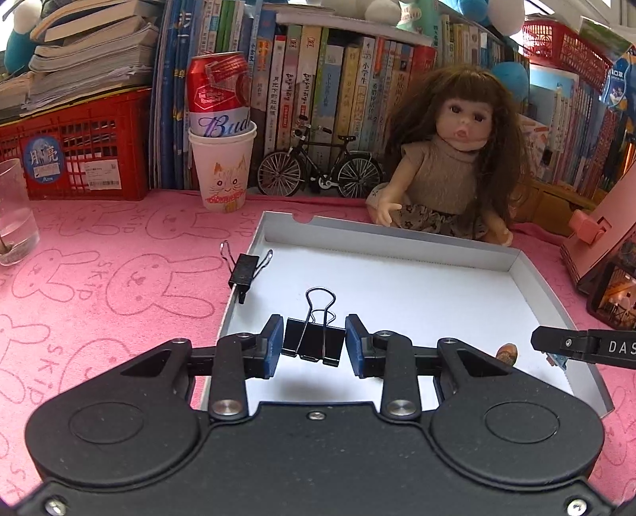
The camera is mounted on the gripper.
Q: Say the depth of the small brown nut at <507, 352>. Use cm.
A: Approximately 19cm
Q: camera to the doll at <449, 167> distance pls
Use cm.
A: Approximately 31cm
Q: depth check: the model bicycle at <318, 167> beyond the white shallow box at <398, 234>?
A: Yes
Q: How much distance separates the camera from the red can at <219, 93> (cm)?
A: Approximately 25cm
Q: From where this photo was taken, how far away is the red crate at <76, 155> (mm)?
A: Approximately 290mm
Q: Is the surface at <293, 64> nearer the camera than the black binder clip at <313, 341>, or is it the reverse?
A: The black binder clip at <313, 341>
